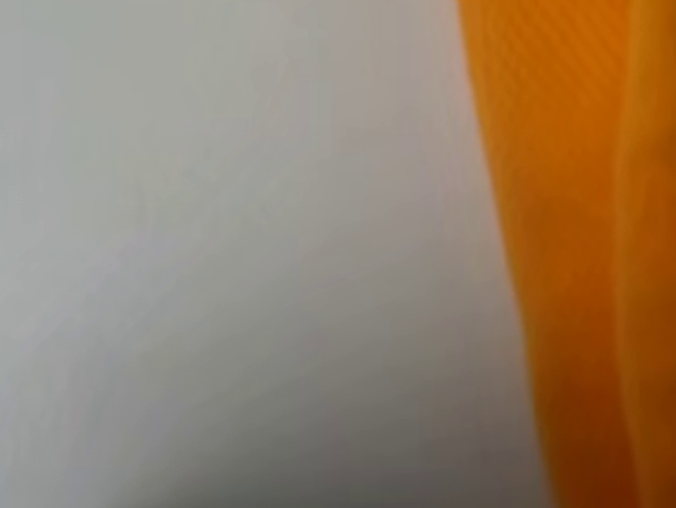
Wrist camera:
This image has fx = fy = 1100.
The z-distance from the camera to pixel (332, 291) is 0.118 meters.
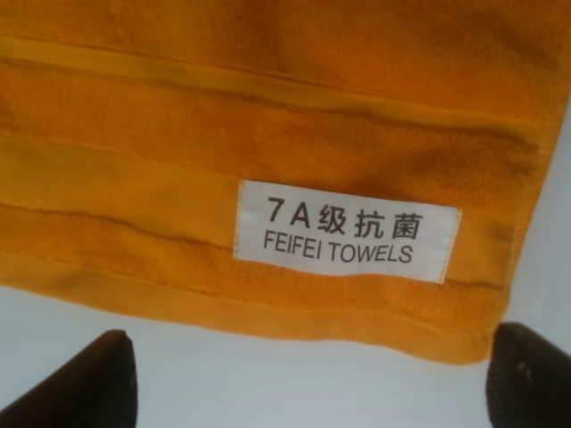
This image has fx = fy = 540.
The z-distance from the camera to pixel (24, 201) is 0.215 meters.
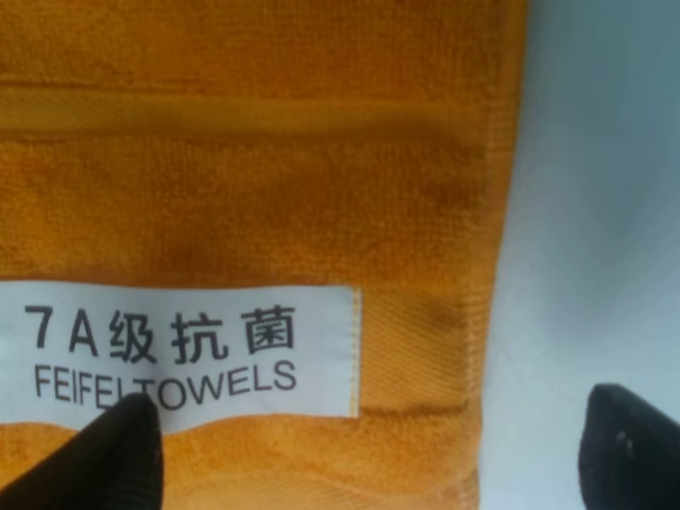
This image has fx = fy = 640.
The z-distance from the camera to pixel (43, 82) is 0.127 meters.
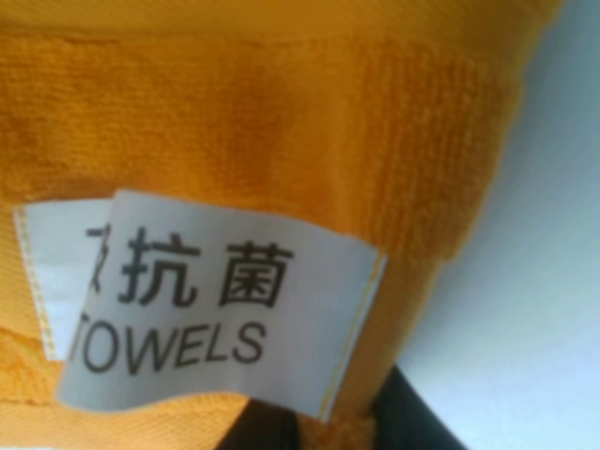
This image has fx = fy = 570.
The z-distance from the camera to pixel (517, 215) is 0.113 meters.
